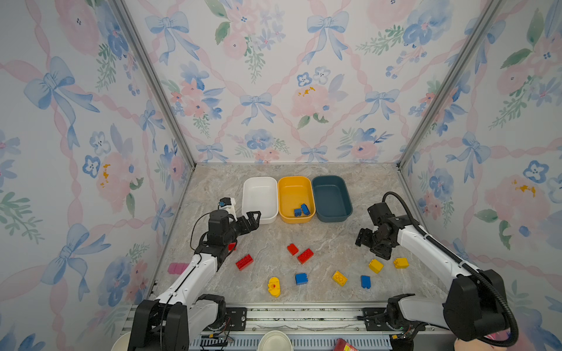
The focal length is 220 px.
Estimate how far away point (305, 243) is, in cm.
93.8
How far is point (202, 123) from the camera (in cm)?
106.8
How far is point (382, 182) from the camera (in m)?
1.156
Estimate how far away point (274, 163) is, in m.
1.267
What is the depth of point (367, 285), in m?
0.824
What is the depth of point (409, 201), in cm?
110.1
